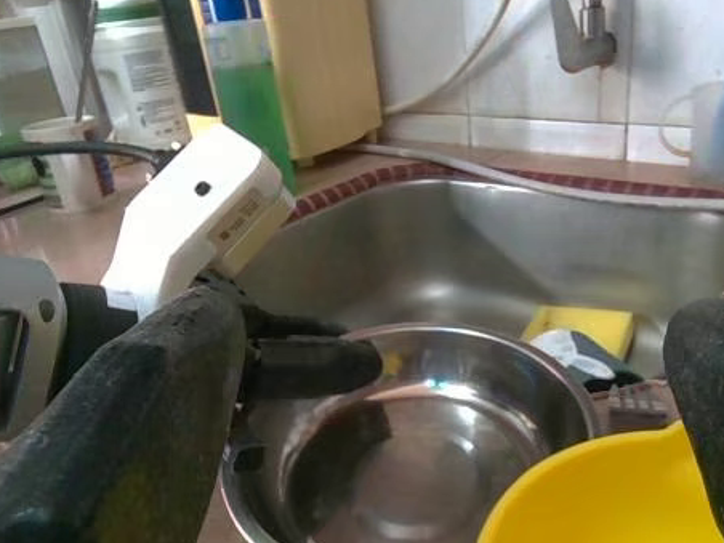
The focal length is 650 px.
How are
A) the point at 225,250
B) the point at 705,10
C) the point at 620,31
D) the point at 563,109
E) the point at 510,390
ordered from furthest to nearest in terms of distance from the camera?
the point at 563,109
the point at 620,31
the point at 705,10
the point at 510,390
the point at 225,250

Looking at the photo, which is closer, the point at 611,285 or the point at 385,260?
the point at 611,285

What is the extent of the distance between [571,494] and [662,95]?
524mm

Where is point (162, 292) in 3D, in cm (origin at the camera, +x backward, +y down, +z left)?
(-21.7, 0.7, 6.6)

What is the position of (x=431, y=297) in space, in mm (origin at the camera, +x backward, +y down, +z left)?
(-733, 29, -80)

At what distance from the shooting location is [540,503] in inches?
7.04

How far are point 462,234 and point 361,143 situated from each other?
7.81 inches

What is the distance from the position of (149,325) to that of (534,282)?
62.1 cm

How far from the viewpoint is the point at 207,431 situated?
8.3cm

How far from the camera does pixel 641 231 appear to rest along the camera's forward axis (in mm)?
561

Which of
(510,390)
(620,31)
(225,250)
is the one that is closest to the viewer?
(225,250)

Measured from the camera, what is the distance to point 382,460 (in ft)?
0.99

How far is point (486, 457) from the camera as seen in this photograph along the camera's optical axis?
0.30m

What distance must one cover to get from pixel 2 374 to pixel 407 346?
0.629ft

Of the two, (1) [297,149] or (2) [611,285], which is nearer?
(2) [611,285]

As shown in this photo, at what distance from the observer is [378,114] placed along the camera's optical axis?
81.4cm

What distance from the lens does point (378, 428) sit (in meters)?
0.32

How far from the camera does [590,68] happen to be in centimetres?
63.8

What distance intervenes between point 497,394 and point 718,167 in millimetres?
344

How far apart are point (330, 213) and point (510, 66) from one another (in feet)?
0.84

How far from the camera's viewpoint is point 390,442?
311 millimetres

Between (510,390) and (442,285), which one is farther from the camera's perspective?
(442,285)

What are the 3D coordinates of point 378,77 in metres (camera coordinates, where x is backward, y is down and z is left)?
(-0.830, -0.248, -0.022)
